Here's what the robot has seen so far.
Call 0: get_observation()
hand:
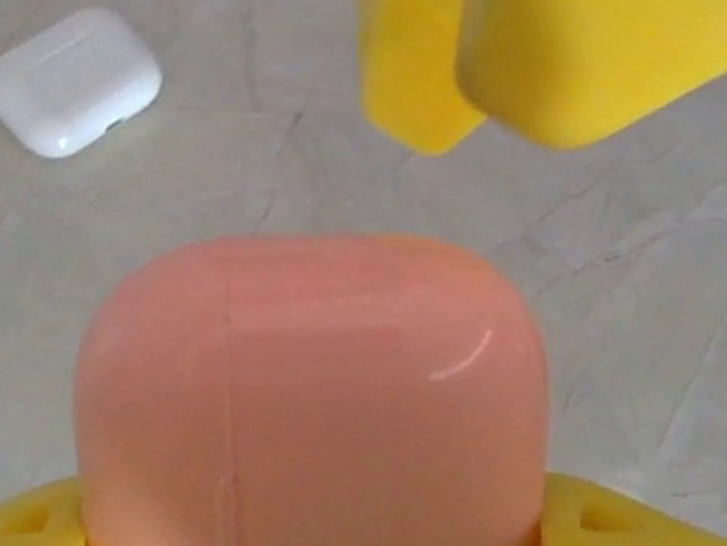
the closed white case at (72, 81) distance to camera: 30.1 cm
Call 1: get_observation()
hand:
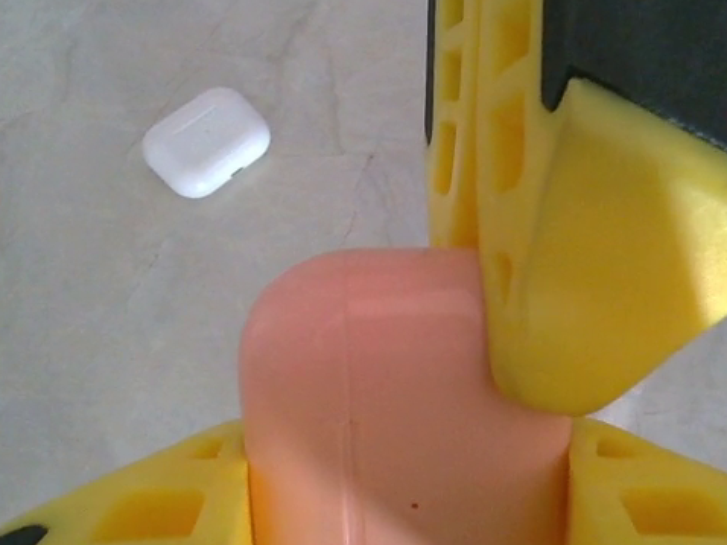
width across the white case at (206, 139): 5.8 cm
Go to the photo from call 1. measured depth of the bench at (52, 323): 26.9 cm
